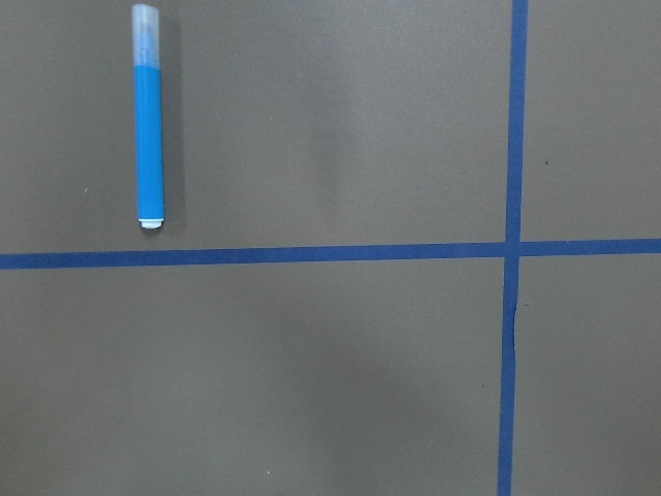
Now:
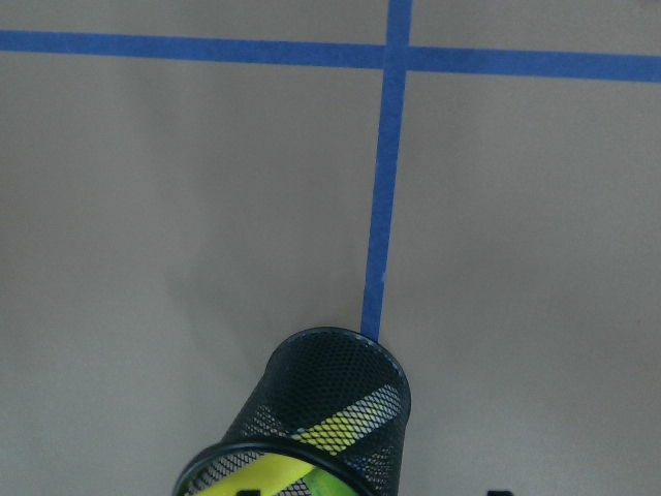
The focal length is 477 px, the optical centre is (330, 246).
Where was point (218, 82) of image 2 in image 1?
out of view
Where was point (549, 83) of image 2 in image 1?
[14, 273]
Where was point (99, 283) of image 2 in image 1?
out of view
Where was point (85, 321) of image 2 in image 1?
out of view
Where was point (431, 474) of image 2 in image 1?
out of view
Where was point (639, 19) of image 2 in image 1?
[55, 233]
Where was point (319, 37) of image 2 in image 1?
out of view
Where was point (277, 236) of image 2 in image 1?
out of view
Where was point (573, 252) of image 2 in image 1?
[60, 377]
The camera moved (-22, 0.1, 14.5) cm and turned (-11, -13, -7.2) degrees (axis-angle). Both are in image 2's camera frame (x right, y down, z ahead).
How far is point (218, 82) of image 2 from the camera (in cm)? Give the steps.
In image 1: out of view, so can't triangulate
Estimated depth ≈ 22.9 cm
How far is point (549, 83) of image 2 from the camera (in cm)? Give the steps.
In image 1: (14, 273)
Lens distortion: small
Without the rotation = (14, 273) rotated by (11, 13, 7.2) degrees = (153, 153)
Shift in x = 153 − 549 = -396 px
Pixels from centre = 153 − 330 = -177 px
Depth = (focal length × move right − pixels from centre × move ahead) / shift = (477 × (-22) − (-177) × 14.5) / (-396) = (-10494 − (-2566.5)) / (-396) = -7927.5 / (-396) = 20.0 cm
